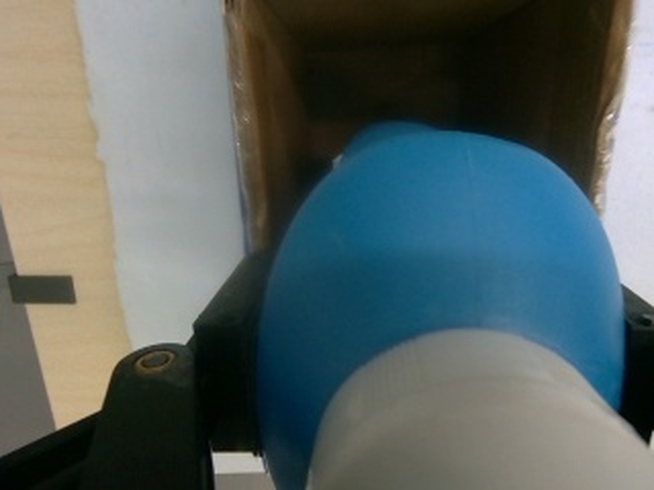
- Check which of pixel (187, 225) and pixel (368, 243) is farther from the camera.
- pixel (187, 225)
- How far into the scene is the blue bottle at (444, 297), counting from the camera? In cm, please. No need to be exact. Not visible? Then just say "NOT_FOUND".
- 6 cm
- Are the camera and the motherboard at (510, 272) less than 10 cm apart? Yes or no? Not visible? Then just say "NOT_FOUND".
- NOT_FOUND
